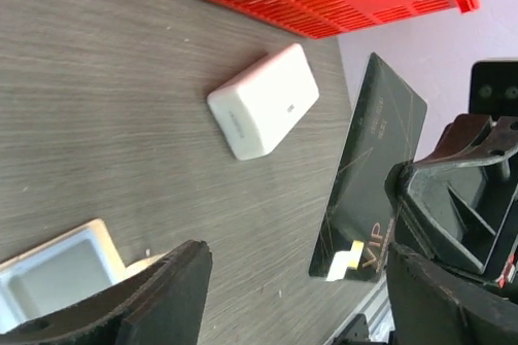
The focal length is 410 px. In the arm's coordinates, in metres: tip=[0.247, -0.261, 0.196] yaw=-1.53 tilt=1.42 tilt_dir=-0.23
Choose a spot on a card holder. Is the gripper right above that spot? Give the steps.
Card holder: pixel (37, 283)
Where the gripper would land: (30, 293)
Offset right in the image ≈ 0.002 m
Offset up in the image ≈ 0.006 m
Image right, in the arm's axes = (cos(yaw), sin(yaw)) = (cos(-1.53), sin(-1.53)) = (0.041, -0.999)
Image up, in the arm's axes = (-sin(yaw), cos(yaw)) = (0.999, 0.041)
Move = offset right × image right + offset up × image up = 0.002 × (0.041, -0.999) + 0.006 × (0.999, 0.041) = (0.006, -0.002) m
Goal = tip + move = (0.247, -0.261) + (0.006, -0.002) = (0.253, -0.263) m
Length of the move = √(0.006² + (-0.002)²) = 0.006 m
Lined up (within 0.02 m)? 0.006 < 0.02, so yes
